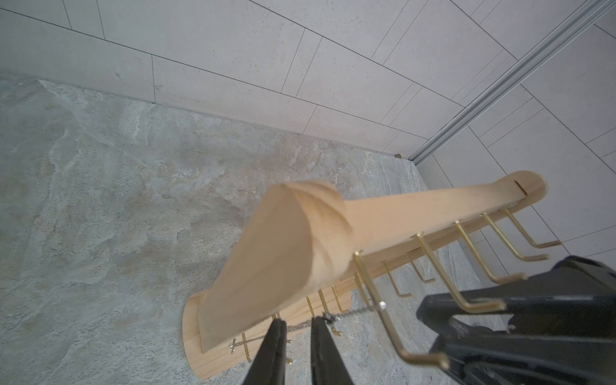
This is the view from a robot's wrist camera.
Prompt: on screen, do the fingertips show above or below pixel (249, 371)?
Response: In the image, the fingertips are above pixel (249, 371).

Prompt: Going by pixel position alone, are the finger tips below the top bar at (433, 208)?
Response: Yes.

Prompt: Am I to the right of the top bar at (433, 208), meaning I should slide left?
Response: no

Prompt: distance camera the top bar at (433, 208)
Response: Roughly 9.6 cm from the viewpoint.

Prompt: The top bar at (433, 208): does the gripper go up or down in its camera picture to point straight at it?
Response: Up from the camera's view.

